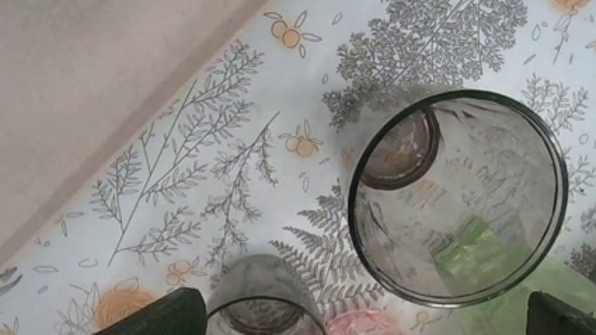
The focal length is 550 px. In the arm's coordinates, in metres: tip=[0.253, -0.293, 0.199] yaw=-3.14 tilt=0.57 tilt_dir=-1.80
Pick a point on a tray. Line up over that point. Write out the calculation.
Tray: pixel (84, 63)
Spot straight below the gripper: (344, 240)
Gap right in the picture ~ -0.124 m
Gap up in the picture ~ 0.061 m
Picture right, in the arm's axes = (cos(yaw), sin(yaw)) = (cos(-3.14), sin(-3.14)) = (-1.000, -0.002)
Picture up, in the arm's axes = (-sin(yaw), cos(yaw)) = (0.002, -1.000)
Move = gap right * picture right + gap up * picture up = -0.124 * (-1.000, -0.002) + 0.061 * (0.002, -1.000) = (0.124, -0.061) m
Target = tip + move = (0.253, -0.293) + (0.124, -0.061) = (0.377, -0.354) m
Distance to move = sqrt(0.124**2 + (-0.061)**2) = 0.138 m
Lined up before the move (within 0.02 m)? 0.138 >= 0.02, so no
